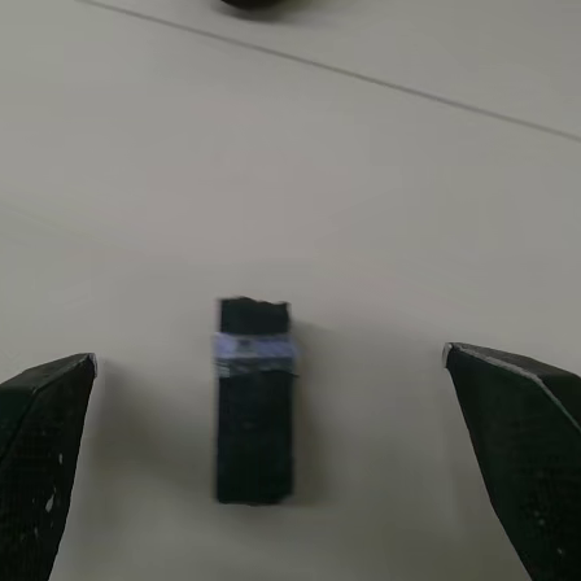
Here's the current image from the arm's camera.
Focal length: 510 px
Input: In the real world, how wide is the small black block?
Output: About 14 mm.
Input: Could you tell me how long the small black block is in the real world?
Output: About 37 mm.
Input: Along the viewing direction, how far away is the small black block?
Output: About 91 mm.
